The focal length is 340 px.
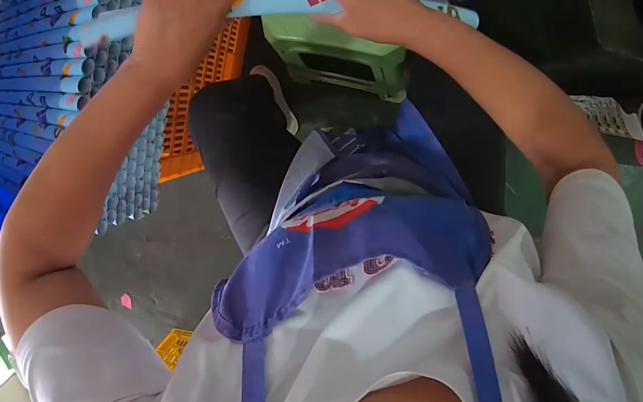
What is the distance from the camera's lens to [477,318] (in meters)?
0.19

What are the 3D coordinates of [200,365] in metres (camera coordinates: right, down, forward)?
(-0.077, 0.105, 0.191)

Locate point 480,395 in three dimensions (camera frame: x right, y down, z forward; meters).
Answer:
(0.091, 0.101, 0.150)

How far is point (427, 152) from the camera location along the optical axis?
1.612ft

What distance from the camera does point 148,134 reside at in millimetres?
621

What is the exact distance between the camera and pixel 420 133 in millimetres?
511

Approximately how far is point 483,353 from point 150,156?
2.228ft

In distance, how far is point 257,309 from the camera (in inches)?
9.04

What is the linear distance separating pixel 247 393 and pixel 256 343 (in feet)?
0.12

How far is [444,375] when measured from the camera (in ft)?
0.56

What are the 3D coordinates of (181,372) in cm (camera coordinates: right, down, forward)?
(-9.0, 11.0, 18.8)

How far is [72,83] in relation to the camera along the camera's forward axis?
414 mm

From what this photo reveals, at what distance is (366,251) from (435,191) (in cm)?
24.6

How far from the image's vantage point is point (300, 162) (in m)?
0.56

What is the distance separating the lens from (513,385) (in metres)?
0.15
